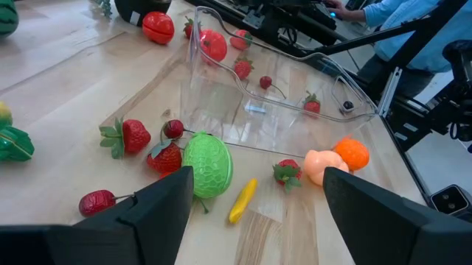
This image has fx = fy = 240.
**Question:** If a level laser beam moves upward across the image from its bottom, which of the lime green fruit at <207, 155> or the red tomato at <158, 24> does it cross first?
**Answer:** The lime green fruit.

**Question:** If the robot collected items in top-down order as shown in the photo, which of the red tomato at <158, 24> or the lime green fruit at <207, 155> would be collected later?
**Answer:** The lime green fruit.

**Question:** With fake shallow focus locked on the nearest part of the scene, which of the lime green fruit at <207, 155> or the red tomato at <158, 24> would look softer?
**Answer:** The red tomato.

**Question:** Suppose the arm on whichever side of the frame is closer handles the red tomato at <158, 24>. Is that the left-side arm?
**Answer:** Yes.

